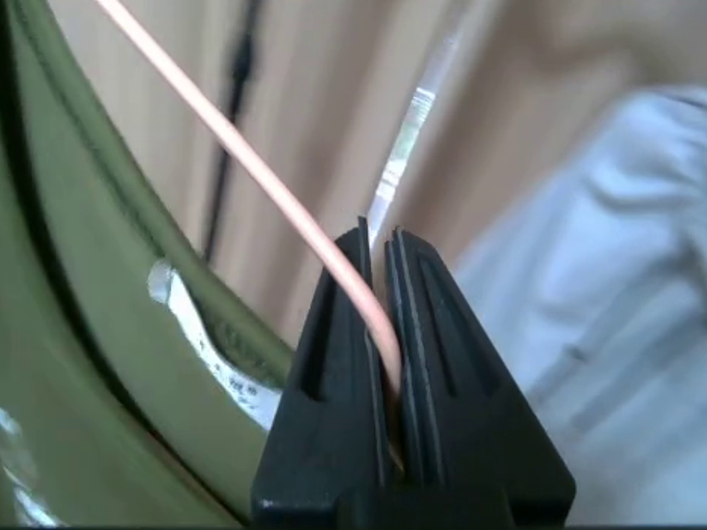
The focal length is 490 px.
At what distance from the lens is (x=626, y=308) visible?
1.345ft

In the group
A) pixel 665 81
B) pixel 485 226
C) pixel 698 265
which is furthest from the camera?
pixel 485 226

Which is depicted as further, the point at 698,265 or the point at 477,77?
the point at 477,77

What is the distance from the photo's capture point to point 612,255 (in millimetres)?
449

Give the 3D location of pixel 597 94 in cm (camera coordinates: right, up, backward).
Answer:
(25.2, 17.6, -51.3)

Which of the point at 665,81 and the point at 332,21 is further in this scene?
the point at 332,21

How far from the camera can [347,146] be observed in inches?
30.40

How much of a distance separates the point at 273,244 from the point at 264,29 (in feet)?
1.433

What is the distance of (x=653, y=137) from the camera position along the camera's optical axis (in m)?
0.421

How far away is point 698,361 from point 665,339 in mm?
29

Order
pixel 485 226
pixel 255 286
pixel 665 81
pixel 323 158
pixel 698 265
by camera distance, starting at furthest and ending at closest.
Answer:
pixel 255 286 → pixel 323 158 → pixel 485 226 → pixel 665 81 → pixel 698 265

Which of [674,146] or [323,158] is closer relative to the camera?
[674,146]

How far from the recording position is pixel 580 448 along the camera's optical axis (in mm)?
459

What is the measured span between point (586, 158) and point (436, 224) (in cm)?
32.1

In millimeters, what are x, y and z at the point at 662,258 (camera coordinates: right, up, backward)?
(241, 5, -386)

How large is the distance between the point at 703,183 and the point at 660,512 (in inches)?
9.47

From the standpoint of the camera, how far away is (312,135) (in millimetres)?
834

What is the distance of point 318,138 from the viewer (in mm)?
834

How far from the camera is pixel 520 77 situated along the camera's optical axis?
602 millimetres

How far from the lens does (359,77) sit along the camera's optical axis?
28.42 inches

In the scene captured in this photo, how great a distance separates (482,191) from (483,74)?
163mm

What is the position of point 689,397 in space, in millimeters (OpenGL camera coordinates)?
(242, -95, -355)

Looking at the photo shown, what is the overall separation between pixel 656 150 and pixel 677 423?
0.220 metres
